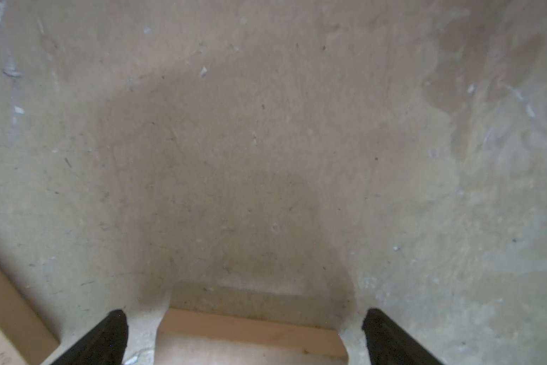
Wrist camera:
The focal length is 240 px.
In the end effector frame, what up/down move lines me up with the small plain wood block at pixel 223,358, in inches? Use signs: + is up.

-0.4

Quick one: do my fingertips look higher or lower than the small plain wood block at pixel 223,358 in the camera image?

higher

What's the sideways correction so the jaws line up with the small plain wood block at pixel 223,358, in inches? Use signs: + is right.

-0.3

